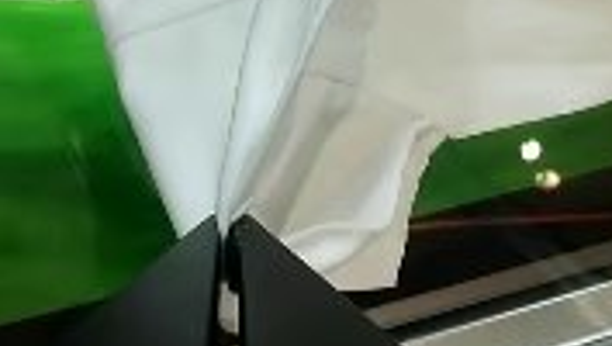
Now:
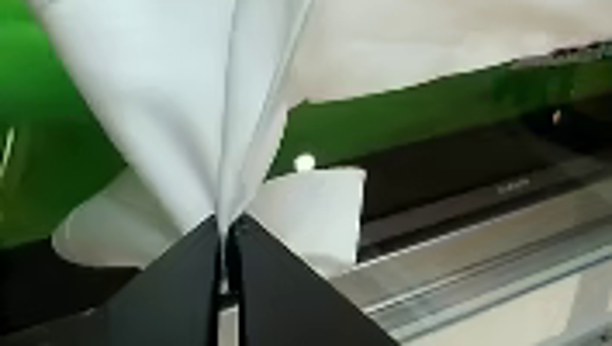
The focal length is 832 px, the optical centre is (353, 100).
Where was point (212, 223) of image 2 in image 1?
on the gripper
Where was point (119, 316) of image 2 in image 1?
on the gripper
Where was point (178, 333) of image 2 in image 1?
on the gripper
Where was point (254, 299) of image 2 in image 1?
on the gripper
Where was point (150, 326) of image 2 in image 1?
on the gripper
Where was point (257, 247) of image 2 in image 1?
on the gripper
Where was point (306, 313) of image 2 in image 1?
on the gripper
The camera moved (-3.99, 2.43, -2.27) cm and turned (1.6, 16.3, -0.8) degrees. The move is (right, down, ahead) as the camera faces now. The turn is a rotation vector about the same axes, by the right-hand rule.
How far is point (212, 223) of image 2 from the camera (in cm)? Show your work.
In image 1: it moves with the camera, so can't triangulate
Depth by eye: about 15.3 cm
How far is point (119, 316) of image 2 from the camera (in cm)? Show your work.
In image 1: it moves with the camera, so can't triangulate
Depth by eye: about 11.4 cm
